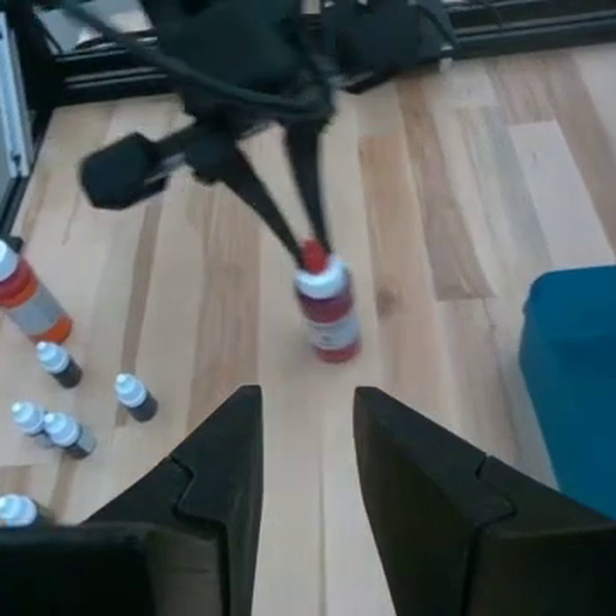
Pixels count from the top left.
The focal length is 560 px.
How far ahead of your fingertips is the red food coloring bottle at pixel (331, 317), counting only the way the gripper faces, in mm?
211 mm
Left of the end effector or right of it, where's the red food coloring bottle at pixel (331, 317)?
right
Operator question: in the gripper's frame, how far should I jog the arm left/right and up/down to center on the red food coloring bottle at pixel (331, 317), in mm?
right: 34 mm, down: 63 mm
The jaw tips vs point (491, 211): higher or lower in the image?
lower
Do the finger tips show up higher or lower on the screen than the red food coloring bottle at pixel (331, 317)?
lower
